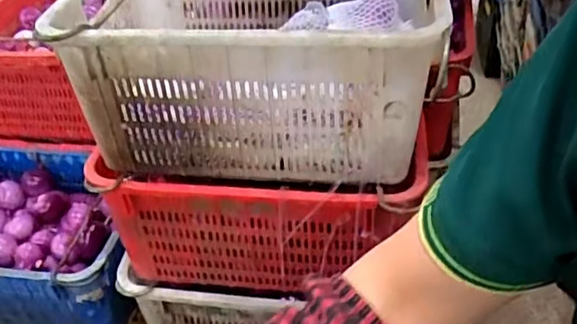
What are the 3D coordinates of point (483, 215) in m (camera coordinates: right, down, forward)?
(0.097, 0.026, 0.309)

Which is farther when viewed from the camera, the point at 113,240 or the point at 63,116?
the point at 63,116

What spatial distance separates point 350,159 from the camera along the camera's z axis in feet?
3.007

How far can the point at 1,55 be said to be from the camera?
139.5 centimetres

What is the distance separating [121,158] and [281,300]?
0.417 metres

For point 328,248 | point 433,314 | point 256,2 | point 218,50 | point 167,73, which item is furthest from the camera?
point 256,2

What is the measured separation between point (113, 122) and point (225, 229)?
0.271 meters

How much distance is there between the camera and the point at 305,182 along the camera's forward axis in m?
0.965

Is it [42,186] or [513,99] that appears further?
[42,186]

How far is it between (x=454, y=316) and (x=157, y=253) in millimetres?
832

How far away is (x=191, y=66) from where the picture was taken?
839 mm

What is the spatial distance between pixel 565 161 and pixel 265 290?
94.0cm

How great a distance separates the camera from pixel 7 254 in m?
1.325

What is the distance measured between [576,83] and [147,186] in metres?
0.805

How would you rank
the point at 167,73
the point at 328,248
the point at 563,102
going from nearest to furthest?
the point at 563,102
the point at 167,73
the point at 328,248

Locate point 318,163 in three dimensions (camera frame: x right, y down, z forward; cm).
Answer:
(4.7, 0.2, 94.0)

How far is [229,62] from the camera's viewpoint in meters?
0.815

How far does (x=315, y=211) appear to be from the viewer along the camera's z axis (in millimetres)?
959

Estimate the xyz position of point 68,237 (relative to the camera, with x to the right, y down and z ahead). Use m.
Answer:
(-0.518, 0.178, 1.391)

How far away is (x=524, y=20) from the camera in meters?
1.809

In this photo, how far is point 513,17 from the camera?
1.928 meters

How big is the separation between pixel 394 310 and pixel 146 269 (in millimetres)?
872

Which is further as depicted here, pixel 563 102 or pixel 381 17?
pixel 381 17
